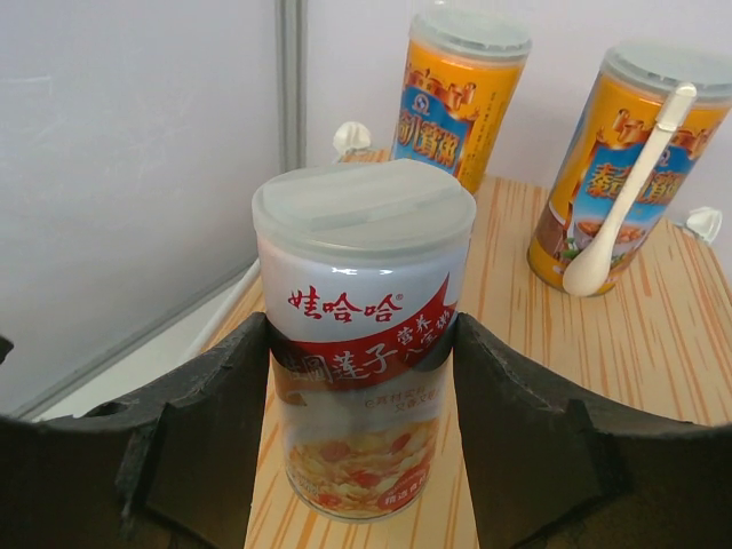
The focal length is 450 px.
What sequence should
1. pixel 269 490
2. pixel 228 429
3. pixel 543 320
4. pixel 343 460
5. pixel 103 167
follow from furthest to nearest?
pixel 103 167 > pixel 543 320 > pixel 269 490 > pixel 343 460 > pixel 228 429

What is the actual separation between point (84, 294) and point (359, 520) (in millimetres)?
537

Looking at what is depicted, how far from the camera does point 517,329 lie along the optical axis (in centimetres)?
27.0

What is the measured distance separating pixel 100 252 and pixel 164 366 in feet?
0.539

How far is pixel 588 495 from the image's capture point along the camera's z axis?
0.061 m

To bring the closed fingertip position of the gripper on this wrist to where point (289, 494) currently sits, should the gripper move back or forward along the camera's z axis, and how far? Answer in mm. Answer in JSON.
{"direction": "forward", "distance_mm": 35}

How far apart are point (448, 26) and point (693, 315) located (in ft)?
0.784

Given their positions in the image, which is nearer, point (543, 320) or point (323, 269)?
point (323, 269)

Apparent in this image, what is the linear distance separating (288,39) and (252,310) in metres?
0.496

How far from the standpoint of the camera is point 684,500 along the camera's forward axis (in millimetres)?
47

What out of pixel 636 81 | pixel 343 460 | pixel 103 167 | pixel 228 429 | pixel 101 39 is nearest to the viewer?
pixel 228 429

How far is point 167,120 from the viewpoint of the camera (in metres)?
0.538

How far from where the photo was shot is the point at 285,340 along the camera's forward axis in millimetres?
129

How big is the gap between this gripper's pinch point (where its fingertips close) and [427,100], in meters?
0.144

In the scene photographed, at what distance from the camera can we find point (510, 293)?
0.294 metres

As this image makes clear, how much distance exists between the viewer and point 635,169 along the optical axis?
228 mm

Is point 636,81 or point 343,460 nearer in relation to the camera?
point 343,460

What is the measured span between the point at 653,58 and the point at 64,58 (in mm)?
486

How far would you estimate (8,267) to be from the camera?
0.472 meters

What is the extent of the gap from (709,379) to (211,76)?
0.585m

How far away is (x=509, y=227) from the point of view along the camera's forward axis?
1.133 feet

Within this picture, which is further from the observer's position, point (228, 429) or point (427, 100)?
point (427, 100)

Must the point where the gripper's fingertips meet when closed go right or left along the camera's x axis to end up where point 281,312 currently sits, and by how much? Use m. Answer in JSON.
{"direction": "left", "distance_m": 0.022}

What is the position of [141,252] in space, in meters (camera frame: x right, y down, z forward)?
(-0.309, -0.030, 0.600)

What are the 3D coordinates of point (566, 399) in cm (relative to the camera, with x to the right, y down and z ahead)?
(3.5, 2.3, 8.0)

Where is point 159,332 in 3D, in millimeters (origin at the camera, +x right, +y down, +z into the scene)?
(-294, 81, 622)

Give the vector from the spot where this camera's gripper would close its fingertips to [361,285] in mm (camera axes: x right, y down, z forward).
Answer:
(0, -14, -40)
